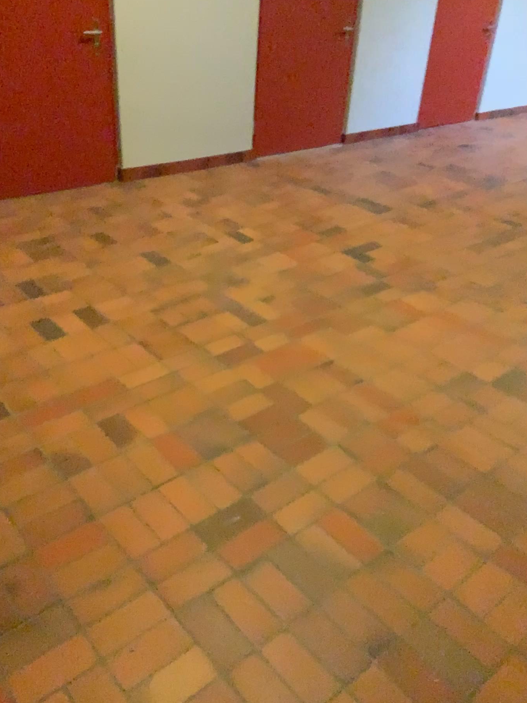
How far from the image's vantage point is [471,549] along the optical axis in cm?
186

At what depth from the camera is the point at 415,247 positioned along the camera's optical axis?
3.90 m

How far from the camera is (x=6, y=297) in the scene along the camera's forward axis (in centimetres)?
300

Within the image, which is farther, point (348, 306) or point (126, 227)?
point (126, 227)

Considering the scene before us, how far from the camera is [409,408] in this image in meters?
2.44

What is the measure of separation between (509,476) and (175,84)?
12.3 feet

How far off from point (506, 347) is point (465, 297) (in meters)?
0.50

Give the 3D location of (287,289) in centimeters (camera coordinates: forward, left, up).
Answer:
(329, -12, 33)

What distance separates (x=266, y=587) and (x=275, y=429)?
2.24ft

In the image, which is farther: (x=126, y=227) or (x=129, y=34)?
(x=129, y=34)

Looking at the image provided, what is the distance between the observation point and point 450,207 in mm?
4616

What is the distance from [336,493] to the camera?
2.02 metres

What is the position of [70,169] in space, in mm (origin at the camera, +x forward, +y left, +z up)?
(4365, 1357, 1284)

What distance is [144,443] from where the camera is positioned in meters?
2.17

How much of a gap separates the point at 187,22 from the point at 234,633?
166 inches

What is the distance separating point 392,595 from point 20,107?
3695mm

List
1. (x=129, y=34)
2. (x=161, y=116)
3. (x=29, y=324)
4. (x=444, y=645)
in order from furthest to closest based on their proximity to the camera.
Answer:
(x=161, y=116) > (x=129, y=34) > (x=29, y=324) > (x=444, y=645)

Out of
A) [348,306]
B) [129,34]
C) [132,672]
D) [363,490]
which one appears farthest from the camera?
[129,34]

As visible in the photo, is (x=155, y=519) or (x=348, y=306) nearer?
(x=155, y=519)

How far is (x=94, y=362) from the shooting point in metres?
2.59

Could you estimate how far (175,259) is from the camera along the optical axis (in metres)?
3.51

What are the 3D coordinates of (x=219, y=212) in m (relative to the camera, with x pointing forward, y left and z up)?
(4.23, 0.30, 0.94)

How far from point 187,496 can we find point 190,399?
1.68ft
